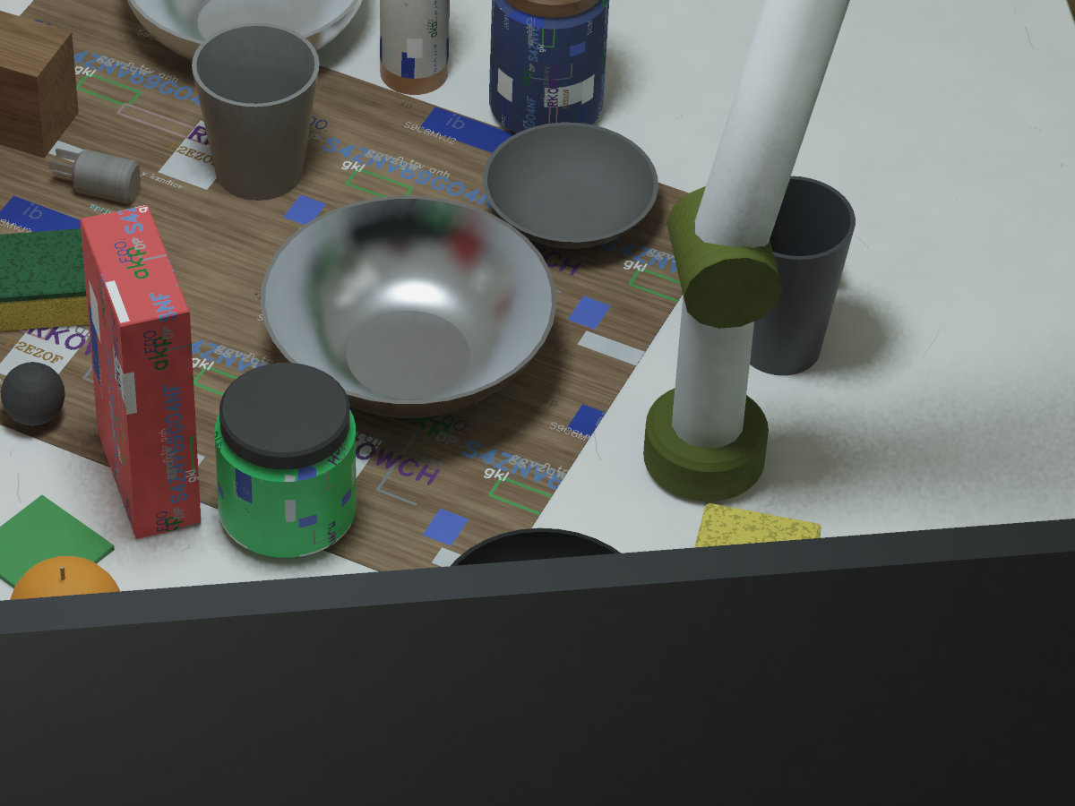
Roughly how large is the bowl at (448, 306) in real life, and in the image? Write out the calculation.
True span ~ 18.5 cm
Edge pixels: (261, 306), (555, 306)
Apparent span = 555 - 261 = 294 px
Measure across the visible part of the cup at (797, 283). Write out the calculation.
True span ~ 12.9 cm
Edge pixels: (773, 375), (825, 184)
Apparent span = sqrt((825 - 773)**2 + (375 - 184)**2) = 198 px
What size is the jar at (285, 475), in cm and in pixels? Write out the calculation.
True span ~ 11.8 cm
Edge pixels: (284, 363), (286, 557)
Apparent span = sqrt((286 - 284)**2 + (557 - 363)**2) = 194 px
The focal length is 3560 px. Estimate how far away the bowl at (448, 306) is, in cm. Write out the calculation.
Depth = focal length * true span / apparent span = 3560 * 18.5 / 294 = 224.0 cm
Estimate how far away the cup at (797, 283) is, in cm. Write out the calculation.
Depth = focal length * true span / apparent span = 3560 * 12.9 / 198 = 231.9 cm
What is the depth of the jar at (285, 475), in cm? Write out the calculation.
Depth = focal length * true span / apparent span = 3560 * 11.8 / 194 = 216.5 cm
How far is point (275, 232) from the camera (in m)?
2.362
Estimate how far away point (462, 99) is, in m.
2.460
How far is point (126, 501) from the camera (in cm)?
217.3
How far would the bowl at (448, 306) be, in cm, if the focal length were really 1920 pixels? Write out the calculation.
Depth = focal length * true span / apparent span = 1920 * 18.5 / 294 = 120.8 cm
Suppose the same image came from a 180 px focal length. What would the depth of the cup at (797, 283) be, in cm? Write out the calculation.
Depth = focal length * true span / apparent span = 180 * 12.9 / 198 = 11.7 cm
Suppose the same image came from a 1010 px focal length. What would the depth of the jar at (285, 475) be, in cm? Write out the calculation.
Depth = focal length * true span / apparent span = 1010 * 11.8 / 194 = 61.4 cm
